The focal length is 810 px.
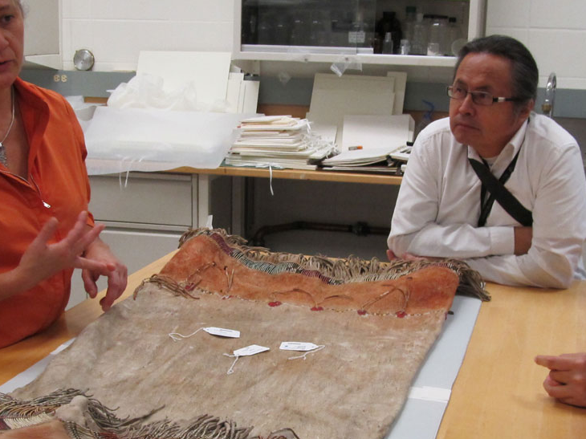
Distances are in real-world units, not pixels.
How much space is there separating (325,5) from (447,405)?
8.59 feet

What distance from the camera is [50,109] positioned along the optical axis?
5.55 feet

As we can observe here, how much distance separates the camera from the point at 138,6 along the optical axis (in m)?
4.00

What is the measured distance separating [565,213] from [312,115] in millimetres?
1921

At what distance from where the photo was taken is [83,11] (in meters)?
4.04

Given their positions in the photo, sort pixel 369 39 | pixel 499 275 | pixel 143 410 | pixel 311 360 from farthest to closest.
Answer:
1. pixel 369 39
2. pixel 499 275
3. pixel 311 360
4. pixel 143 410

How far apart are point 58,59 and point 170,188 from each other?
1.19m

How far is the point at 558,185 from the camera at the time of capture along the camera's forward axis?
2.04m

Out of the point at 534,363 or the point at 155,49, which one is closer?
the point at 534,363

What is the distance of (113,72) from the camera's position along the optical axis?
3.97 m

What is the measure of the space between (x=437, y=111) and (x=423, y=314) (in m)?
2.26

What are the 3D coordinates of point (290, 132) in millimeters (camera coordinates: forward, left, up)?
(3339, 12, 359)

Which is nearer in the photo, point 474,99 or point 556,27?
point 474,99

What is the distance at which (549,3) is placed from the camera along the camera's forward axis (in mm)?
3650

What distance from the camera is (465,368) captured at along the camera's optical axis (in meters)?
1.44

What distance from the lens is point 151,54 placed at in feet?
13.0

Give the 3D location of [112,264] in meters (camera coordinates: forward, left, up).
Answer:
(1.61, 0.36, -0.09)

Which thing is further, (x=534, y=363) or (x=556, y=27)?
(x=556, y=27)

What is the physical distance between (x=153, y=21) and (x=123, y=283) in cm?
263

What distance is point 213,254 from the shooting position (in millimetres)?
1863

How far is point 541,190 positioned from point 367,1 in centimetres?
176

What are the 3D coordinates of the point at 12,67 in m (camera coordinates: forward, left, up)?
(1.55, 0.54, 0.29)

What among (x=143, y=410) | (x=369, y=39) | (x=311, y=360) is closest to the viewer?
(x=143, y=410)
